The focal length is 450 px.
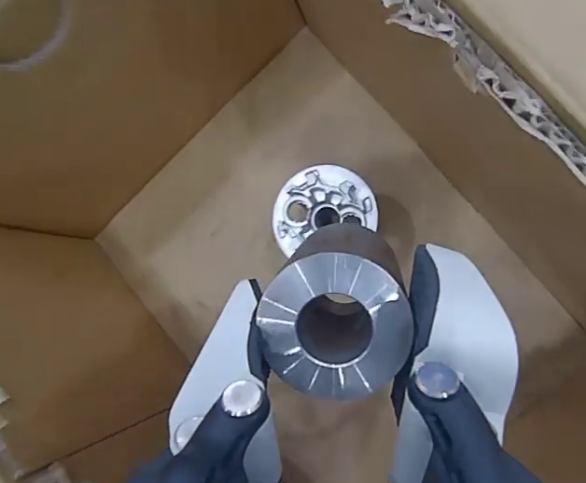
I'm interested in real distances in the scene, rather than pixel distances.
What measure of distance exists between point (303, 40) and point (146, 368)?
0.791 ft

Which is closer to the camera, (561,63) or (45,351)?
(561,63)

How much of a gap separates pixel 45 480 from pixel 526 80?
23.2 centimetres

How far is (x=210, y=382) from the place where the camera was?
0.328 ft

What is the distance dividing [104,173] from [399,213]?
0.194 m

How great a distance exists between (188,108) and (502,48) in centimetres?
22.6

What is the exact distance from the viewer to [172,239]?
13.30 inches

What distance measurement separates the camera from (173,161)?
1.121 feet

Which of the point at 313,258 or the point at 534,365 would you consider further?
the point at 534,365

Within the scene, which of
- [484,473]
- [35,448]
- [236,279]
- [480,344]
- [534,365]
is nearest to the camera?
[484,473]

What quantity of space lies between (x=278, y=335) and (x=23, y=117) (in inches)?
7.96

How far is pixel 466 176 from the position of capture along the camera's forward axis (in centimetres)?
24.2

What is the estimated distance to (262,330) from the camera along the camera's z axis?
11.3cm

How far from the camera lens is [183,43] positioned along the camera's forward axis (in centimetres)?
26.8

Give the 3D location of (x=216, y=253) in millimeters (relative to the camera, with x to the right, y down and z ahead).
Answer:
(-53, 12, 327)

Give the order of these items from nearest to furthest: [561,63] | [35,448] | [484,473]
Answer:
[484,473] < [561,63] < [35,448]

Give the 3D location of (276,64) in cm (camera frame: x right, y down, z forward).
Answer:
(-1.1, -12.0, 32.4)

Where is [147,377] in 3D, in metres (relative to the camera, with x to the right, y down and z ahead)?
(-0.088, 0.086, 0.287)

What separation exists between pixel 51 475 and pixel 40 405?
0.034 meters

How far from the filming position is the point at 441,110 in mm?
199

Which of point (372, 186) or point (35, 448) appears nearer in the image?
point (35, 448)

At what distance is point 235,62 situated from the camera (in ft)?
1.002

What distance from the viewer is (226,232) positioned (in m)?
0.326
